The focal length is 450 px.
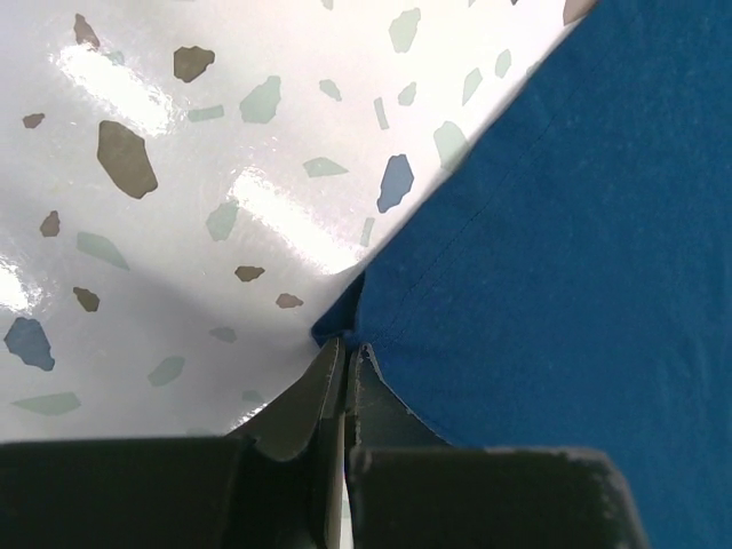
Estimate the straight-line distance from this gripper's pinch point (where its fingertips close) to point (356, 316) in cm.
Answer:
1.6

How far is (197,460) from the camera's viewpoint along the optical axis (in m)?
0.033

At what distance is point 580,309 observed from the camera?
0.207m

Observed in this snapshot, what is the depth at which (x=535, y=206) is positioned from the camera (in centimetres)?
18.7

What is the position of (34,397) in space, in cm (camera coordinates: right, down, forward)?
(-9.3, 3.3, 12.1)

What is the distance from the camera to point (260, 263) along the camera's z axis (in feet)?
0.468

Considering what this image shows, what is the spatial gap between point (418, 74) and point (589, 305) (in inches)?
5.19

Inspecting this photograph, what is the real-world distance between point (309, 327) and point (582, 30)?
0.168 m

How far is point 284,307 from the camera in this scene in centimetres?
14.8

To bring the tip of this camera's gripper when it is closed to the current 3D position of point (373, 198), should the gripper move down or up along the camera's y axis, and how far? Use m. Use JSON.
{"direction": "up", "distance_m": 0.052}

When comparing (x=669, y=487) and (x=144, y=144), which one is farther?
(x=669, y=487)

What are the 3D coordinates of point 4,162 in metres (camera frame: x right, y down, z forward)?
(-0.093, -0.029, 0.111)

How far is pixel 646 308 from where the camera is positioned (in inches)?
8.91

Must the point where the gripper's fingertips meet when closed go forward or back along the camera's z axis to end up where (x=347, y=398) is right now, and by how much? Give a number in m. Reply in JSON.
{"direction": "back", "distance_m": 0.050}

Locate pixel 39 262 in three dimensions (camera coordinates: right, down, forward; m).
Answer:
(-0.089, -0.004, 0.117)

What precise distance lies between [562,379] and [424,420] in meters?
0.076

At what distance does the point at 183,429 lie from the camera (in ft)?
0.459

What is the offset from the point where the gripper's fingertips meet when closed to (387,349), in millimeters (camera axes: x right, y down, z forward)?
(13, 2, 19)

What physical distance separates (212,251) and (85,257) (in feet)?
0.110

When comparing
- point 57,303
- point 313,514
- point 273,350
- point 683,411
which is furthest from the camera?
point 683,411

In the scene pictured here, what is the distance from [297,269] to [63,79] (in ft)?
0.265

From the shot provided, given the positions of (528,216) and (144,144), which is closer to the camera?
(144,144)

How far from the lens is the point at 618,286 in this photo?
215 mm

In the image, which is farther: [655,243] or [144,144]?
[655,243]

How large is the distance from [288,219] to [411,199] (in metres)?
0.046

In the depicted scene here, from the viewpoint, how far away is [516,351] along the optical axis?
19.5 centimetres

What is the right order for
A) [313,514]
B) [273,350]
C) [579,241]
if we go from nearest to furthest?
[313,514] → [273,350] → [579,241]
